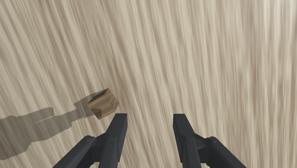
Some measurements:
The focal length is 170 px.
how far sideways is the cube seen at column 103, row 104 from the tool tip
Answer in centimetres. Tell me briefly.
6.6 cm left or so.
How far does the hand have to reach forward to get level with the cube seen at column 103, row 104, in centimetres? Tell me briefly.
8.7 cm forward.
